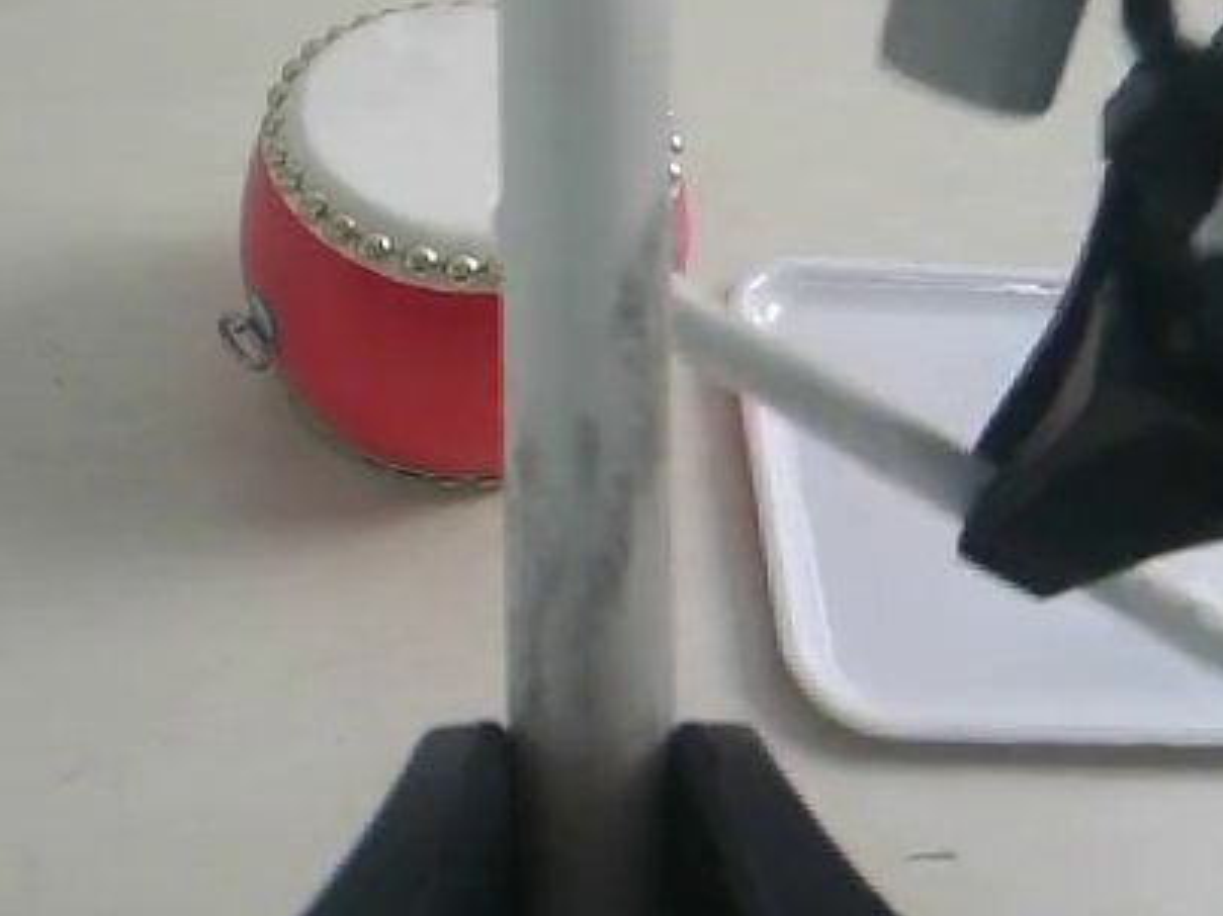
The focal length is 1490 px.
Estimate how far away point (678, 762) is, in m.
0.11
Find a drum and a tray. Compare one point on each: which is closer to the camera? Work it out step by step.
Drum: pixel (374, 274), depth ≈ 40.3 cm
Tray: pixel (905, 641), depth ≈ 45.6 cm
Depths: 40.3 < 45.6
Closer: drum
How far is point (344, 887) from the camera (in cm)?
9.0
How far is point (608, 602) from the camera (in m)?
0.10
